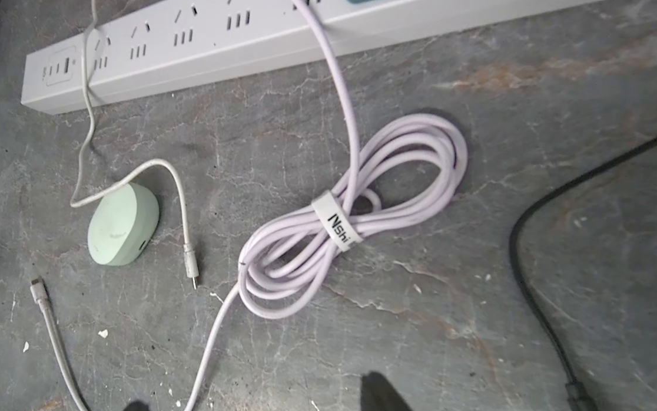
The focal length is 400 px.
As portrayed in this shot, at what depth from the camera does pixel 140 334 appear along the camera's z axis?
0.869 feet

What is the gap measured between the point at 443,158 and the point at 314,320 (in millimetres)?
100

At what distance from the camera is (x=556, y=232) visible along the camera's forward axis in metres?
0.182

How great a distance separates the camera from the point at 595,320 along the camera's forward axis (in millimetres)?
171

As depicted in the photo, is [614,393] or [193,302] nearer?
[614,393]

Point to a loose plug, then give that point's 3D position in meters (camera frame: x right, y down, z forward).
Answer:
(193, 275), at (-0.090, 0.043, 0.248)

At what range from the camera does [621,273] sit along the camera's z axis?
0.171 m

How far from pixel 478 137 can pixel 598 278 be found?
0.071 metres

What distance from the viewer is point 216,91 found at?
0.900ft

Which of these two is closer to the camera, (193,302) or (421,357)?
(421,357)

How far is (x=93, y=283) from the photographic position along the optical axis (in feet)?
0.971

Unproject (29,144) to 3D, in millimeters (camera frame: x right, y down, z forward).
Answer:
(-320, -63, 378)

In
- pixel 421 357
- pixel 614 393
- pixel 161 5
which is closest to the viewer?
pixel 614 393

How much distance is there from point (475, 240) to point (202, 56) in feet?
0.607

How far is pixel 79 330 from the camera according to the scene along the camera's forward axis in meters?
0.293

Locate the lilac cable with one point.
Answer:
(336, 229)

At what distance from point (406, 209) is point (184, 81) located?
18.3 centimetres

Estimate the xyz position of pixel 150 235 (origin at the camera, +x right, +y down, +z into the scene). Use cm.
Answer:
(-13.2, 2.1, 27.4)

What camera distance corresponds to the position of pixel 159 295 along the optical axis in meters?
0.264
